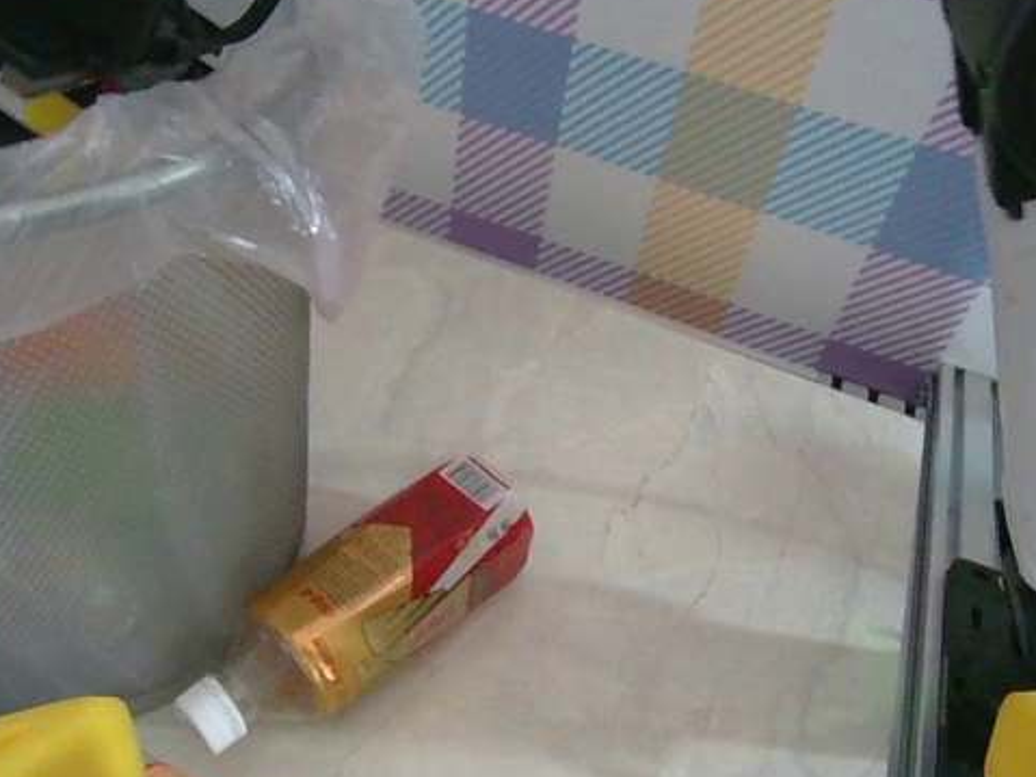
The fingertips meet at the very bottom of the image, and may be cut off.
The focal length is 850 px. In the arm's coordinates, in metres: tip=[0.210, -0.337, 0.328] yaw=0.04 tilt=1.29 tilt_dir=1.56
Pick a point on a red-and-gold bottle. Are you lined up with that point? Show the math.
Red-and-gold bottle: pixel (377, 591)
Going straight down, the gripper lands: below the image
Offset right in the image ≈ -0.046 m
Offset up in the image ≈ 0.190 m
Image right, in the arm's axes = (cos(yaw), sin(yaw)) = (cos(0.04), sin(0.04)) = (0.999, 0.040)
Image up, in the arm's axes = (-sin(yaw), cos(yaw)) = (-0.040, 0.999)
Move = offset right * image right + offset up * image up = -0.046 * (0.999, 0.040) + 0.190 * (-0.040, 0.999) = (-0.054, 0.188) m
Target = tip + move = (0.210, -0.337) + (-0.054, 0.188) = (0.156, -0.149) m
Length of the move = sqrt((-0.054)^2 + 0.188^2) = 0.196 m
Lined up (within 0.02 m)? 0.196 >= 0.02, so no
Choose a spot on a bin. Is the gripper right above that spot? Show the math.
Bin: pixel (74, 485)
Going straight down, the gripper lands: below the image
Offset right in the image ≈ -0.143 m
Offset up in the image ≈ 0.152 m
Image right, in the arm's axes = (cos(yaw), sin(yaw)) = (cos(0.04), sin(0.04)) = (0.999, 0.040)
Image up, in the arm's axes = (-sin(yaw), cos(yaw)) = (-0.040, 0.999)
Move = offset right * image right + offset up * image up = -0.143 * (0.999, 0.040) + 0.152 * (-0.040, 0.999) = (-0.149, 0.146) m
Target = tip + move = (0.210, -0.337) + (-0.149, 0.146) = (0.061, -0.191) m
Length of the move = sqrt((-0.149)^2 + 0.146^2) = 0.209 m
Lined up (within 0.02 m)? 0.209 >= 0.02, so no
